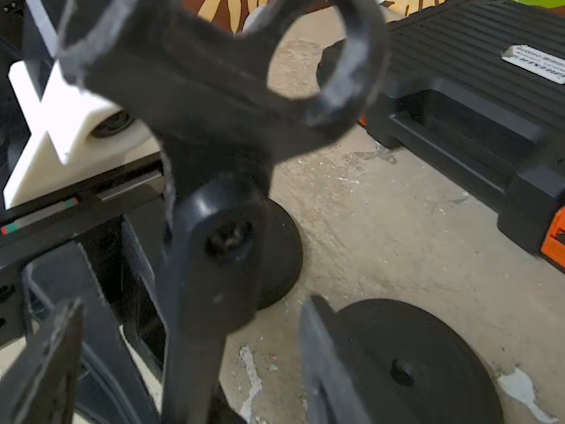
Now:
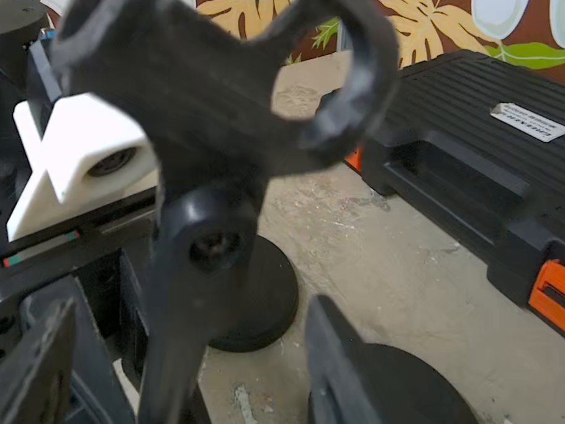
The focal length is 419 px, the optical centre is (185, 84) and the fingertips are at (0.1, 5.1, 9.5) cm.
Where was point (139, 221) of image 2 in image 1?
[141, 188]
